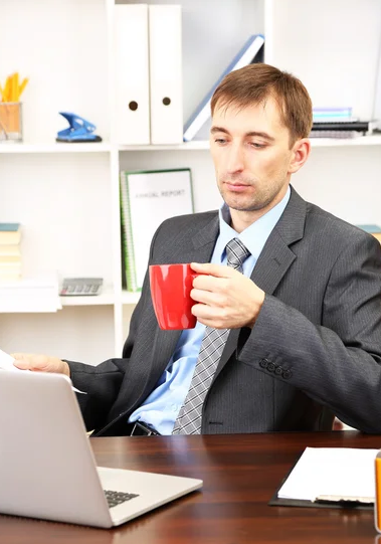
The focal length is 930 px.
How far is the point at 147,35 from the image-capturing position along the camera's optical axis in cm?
286

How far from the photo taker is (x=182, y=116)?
118 inches

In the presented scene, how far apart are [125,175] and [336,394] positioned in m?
1.67

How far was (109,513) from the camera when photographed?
1120 millimetres

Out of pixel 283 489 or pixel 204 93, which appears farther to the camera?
pixel 204 93

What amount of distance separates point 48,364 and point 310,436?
0.52 metres

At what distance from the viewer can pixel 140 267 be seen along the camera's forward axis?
10.1ft

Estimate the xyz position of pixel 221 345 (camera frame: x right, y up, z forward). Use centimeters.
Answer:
(6, -14, 178)

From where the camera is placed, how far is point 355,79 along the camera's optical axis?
127 inches

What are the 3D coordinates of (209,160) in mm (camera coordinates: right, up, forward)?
(67, 391, 3252)

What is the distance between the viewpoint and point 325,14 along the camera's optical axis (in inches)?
126

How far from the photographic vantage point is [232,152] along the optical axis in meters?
1.88

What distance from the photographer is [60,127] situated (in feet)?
10.5

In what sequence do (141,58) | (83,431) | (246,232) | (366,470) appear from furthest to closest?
(141,58) > (246,232) > (366,470) > (83,431)

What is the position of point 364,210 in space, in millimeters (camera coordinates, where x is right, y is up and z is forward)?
(617, 217, 3282)

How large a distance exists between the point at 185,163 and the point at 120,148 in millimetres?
342

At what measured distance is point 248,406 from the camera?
1723mm

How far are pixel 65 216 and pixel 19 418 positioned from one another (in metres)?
2.14

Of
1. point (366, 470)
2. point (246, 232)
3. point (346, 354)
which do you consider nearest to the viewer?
point (366, 470)

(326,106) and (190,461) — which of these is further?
(326,106)

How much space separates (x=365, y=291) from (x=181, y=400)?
43 cm

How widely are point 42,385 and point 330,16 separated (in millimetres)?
2410

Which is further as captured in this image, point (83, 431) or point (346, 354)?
point (346, 354)
